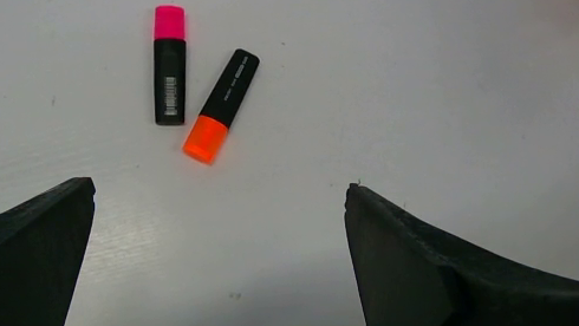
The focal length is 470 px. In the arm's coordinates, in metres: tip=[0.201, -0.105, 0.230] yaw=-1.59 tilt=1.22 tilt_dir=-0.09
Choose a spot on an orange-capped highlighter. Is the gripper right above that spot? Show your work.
Orange-capped highlighter: at (207, 136)
Going straight down, the gripper lands at: (178, 253)
Error right in the image ~ 0.018 m
Error up in the image ~ 0.089 m
Image right, in the arm's axes = (cos(yaw), sin(yaw)) = (cos(-1.59), sin(-1.59)) = (-0.019, -1.000)
Image up, in the arm's axes = (-sin(yaw), cos(yaw)) = (1.000, -0.019)
Move = error right * image right + error up * image up = 0.018 * (-0.019, -1.000) + 0.089 * (1.000, -0.019) = (0.089, -0.020) m
New position = tip + move = (0.201, -0.105) + (0.089, -0.020) = (0.290, -0.125) m
Length of the move = sqrt(0.089**2 + (-0.020)**2) = 0.091 m
Lined up (within 0.02 m)? 0.091 >= 0.02, so no
